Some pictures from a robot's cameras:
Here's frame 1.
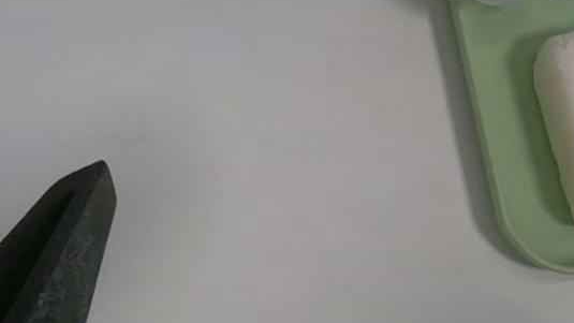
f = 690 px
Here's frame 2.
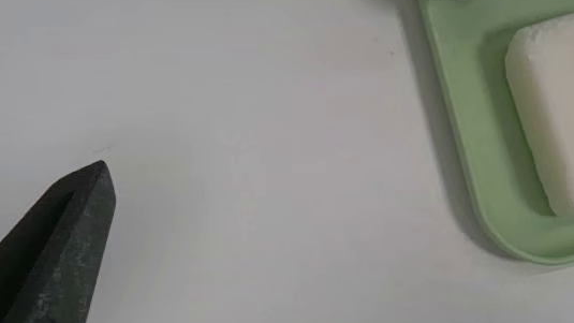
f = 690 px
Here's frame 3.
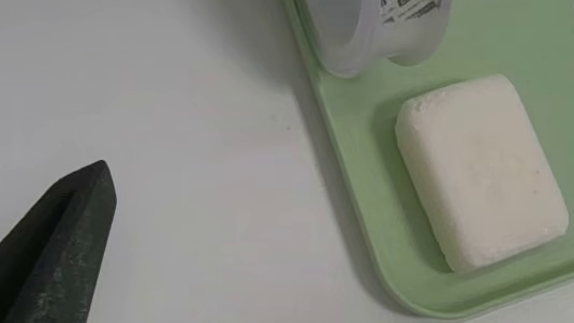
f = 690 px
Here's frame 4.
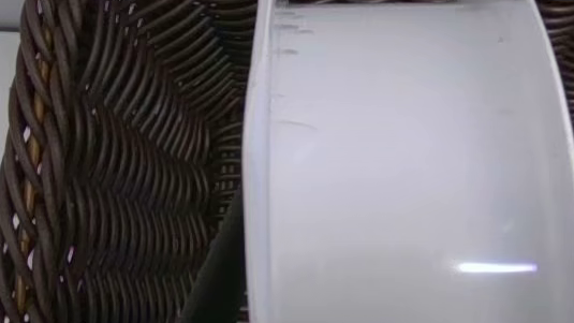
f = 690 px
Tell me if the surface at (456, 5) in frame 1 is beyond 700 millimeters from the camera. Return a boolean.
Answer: False
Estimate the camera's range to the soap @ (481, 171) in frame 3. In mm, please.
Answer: 314 millimeters.
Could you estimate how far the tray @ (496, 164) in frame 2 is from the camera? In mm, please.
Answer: 310 millimeters.
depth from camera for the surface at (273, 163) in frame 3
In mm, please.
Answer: 330 millimeters.
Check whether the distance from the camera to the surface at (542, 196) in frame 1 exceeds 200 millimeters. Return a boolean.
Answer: True
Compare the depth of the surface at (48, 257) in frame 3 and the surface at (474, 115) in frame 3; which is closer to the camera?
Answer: The surface at (48, 257) in frame 3.
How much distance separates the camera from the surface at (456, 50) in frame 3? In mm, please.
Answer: 363 millimeters.
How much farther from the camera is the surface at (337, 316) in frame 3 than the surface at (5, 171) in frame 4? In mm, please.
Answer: 133 millimeters.
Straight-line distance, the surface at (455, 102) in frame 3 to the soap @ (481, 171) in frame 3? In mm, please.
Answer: 34 millimeters.
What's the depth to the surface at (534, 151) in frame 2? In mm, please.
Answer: 301 millimeters.
